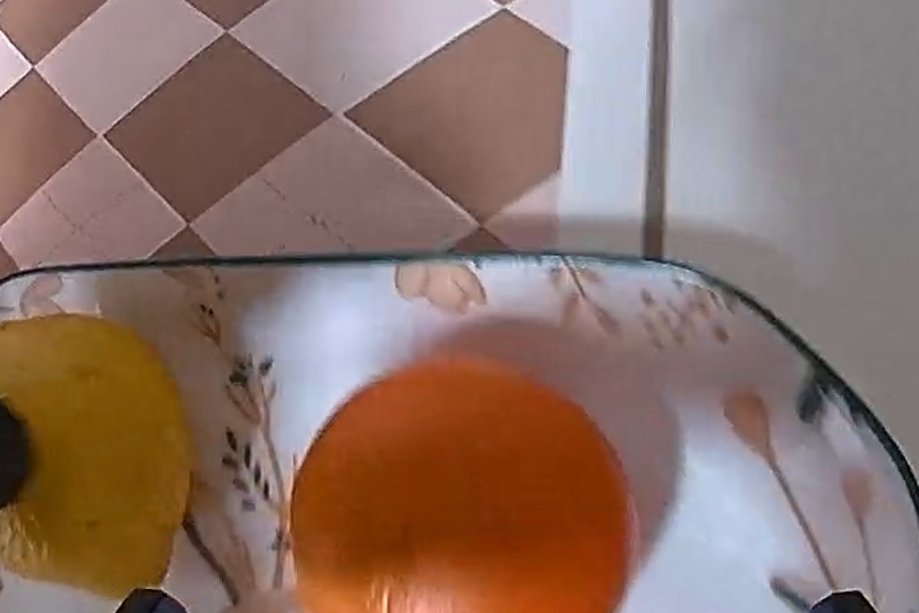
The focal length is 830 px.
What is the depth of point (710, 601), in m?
0.167
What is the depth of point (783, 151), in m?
0.183
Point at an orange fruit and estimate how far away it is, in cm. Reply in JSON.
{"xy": [458, 505], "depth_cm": 13.2}
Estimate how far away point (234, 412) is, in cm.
19.8
